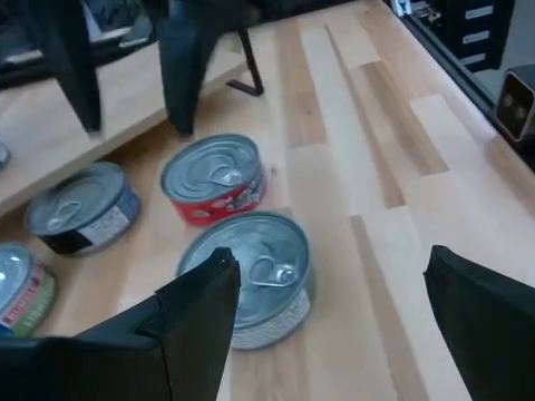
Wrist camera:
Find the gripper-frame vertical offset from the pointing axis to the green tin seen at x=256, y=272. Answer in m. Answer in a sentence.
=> The gripper should go 0.057 metres down.
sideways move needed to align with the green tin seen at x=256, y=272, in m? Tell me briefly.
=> Close to 0.036 metres left.
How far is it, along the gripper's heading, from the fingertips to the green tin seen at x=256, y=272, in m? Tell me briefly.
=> Around 0.093 metres forward.
